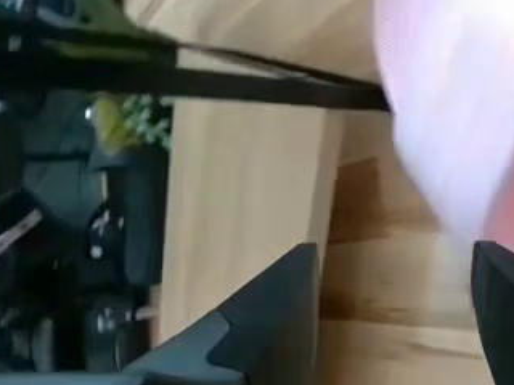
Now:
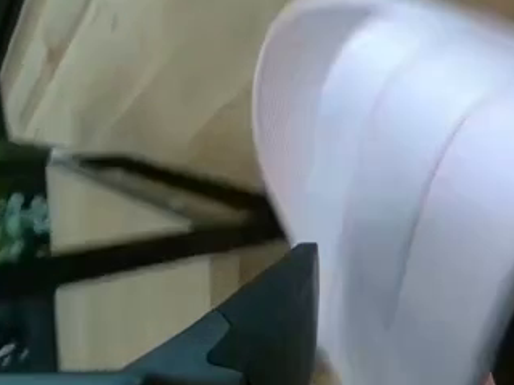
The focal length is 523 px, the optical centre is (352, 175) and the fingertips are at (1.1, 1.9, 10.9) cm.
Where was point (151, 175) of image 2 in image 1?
[267, 63]
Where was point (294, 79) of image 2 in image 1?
out of view
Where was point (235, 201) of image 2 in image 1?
[341, 81]
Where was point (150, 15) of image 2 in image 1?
out of view
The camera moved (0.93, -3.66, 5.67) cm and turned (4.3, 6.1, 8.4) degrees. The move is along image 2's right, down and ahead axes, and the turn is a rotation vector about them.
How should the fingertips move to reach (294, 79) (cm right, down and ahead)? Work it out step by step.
Match in image 1: out of view, so can't triangulate
Estimated depth ≈ 15.9 cm
Right of the camera = (x - centre x) × depth / focal length = (294 - 352) × 15.9 / 523 = -1.8 cm
Down from the camera = (y - centre y) × depth / focal length = (79 - 175) × 15.9 / 523 = -2.9 cm
Offset = (right, down, depth) - fingertips = (-1.8, -2.9, 15.9) - (1.1, 1.9, 10.9) = (-2.9, -4.8, 5.0) cm
Would the fingertips close on that exact spot? no
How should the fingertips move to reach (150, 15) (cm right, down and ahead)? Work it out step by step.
Match in image 1: out of view, so can't triangulate
Estimated depth ≈ 29.6 cm
Right of the camera ≈ -11.6 cm
Down from the camera ≈ -9.1 cm
Offset = (right, down, depth) - fingertips = (-11.6, -9.1, 29.6) - (1.1, 1.9, 10.9) = (-12.7, -11.0, 18.7) cm
Would the fingertips close on that exact spot? no
